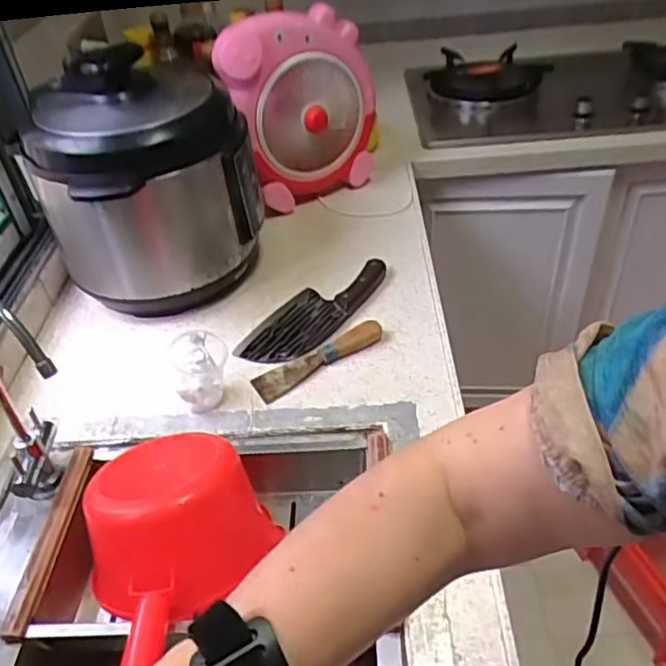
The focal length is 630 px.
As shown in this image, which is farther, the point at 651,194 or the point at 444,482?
the point at 651,194

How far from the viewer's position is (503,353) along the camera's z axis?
1.55 metres

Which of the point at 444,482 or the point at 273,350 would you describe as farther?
the point at 273,350

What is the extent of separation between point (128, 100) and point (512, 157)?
2.739 ft

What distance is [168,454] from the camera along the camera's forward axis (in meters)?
0.63

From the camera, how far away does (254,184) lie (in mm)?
920

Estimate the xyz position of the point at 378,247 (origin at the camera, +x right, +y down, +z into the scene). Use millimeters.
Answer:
(73, -137, 1003)

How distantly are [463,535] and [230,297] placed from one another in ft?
2.17

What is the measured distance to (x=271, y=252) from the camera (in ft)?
3.32

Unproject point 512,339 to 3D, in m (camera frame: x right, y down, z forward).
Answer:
(0.427, 0.015, 1.504)

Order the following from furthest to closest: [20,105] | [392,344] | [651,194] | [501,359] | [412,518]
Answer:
1. [501,359]
2. [651,194]
3. [20,105]
4. [392,344]
5. [412,518]

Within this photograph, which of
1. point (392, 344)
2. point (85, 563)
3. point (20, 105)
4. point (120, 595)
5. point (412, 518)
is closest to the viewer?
point (412, 518)

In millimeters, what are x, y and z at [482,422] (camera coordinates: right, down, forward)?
(72, 43, 304)

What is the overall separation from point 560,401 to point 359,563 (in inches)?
4.52

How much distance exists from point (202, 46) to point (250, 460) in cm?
87.8

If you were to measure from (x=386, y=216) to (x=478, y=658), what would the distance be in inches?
29.43

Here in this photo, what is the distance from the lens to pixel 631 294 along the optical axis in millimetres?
1448

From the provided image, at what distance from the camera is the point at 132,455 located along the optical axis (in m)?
0.63

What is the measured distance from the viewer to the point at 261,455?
2.282 feet

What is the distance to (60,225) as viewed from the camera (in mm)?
818

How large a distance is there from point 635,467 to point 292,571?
0.15m

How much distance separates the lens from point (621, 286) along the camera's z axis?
4.703 feet

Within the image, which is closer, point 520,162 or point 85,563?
point 85,563
